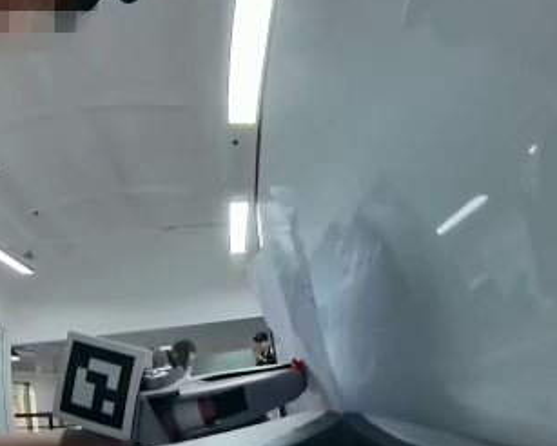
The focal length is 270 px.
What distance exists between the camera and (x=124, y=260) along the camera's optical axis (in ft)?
14.365

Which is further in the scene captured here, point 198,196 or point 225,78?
point 198,196

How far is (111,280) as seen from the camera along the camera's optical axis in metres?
4.224

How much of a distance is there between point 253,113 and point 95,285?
3.893 meters

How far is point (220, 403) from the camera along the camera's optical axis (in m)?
0.195

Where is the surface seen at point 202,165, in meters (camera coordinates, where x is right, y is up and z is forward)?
(-0.959, 0.722, 3.555)

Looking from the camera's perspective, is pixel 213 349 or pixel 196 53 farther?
pixel 213 349

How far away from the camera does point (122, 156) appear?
130.52 inches

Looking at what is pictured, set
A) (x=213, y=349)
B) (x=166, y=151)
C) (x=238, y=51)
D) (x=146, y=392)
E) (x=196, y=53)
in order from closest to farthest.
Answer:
(x=146, y=392) < (x=238, y=51) < (x=196, y=53) < (x=166, y=151) < (x=213, y=349)

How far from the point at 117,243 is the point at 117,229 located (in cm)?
23.3

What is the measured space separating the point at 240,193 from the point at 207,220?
0.821 metres

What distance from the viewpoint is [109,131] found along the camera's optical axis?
9.813ft

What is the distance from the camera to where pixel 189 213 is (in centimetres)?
430.2

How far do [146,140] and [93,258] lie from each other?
90.37 inches

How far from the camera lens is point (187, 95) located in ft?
9.074

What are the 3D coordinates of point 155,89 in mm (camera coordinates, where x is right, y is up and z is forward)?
(-1242, 1327, 2678)

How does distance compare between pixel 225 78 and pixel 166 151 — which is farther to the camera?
pixel 166 151

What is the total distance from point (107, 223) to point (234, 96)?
11.787 feet

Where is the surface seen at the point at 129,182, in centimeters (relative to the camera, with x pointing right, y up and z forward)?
(-199.3, 58.2, 367.8)

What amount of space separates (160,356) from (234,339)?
5175 millimetres

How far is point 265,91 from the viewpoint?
20.33 inches

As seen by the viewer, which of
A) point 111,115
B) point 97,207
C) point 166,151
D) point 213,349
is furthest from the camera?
point 213,349

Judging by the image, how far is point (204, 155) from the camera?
3.419 m
